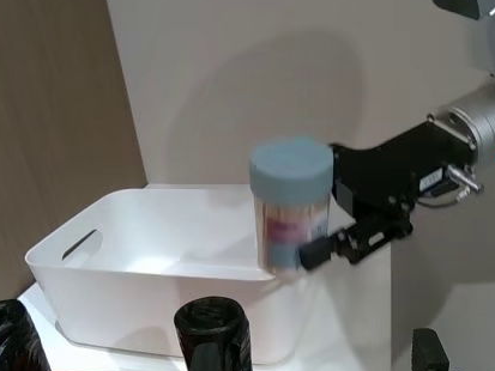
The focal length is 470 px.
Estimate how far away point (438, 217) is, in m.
0.920
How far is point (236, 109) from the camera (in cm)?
86.9
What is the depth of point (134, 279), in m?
0.456
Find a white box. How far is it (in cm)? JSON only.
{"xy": [144, 251], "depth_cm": 67.1}
